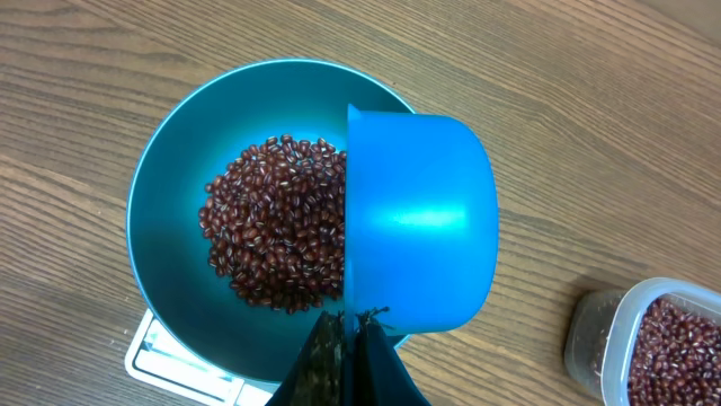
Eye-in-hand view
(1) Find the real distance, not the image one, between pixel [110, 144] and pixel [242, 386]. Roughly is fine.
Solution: 198mm.
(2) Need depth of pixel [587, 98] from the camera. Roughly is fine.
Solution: 345mm.
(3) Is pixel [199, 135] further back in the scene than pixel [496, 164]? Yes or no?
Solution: No.
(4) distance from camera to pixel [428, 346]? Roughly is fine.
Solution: 294mm.
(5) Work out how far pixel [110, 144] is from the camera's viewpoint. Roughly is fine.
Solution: 266mm.
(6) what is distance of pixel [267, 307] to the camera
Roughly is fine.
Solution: 232mm.
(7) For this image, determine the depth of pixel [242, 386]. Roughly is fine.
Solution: 251mm.
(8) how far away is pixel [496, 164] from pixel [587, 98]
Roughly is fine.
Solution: 119mm.
